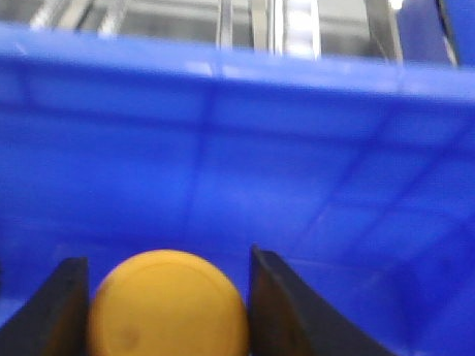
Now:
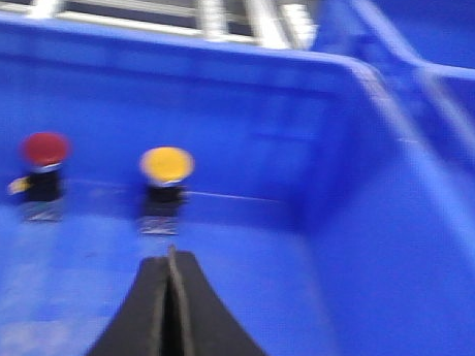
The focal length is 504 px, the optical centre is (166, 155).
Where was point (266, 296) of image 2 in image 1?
out of view
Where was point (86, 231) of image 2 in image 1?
hidden
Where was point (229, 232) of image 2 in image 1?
hidden
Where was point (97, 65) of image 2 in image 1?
[3, 101]
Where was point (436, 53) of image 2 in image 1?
out of view
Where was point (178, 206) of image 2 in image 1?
hidden
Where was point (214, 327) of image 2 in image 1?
on the gripper
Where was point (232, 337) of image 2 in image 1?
on the gripper
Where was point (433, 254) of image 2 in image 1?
out of view
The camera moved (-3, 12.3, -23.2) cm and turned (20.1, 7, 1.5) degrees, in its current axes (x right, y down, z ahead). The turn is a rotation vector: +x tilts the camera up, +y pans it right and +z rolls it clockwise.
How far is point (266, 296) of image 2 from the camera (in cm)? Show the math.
In image 1: out of view, so can't triangulate
Depth ≈ 40.2 cm
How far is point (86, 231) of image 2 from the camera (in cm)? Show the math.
In image 1: hidden, so can't triangulate
Depth ≈ 43.8 cm
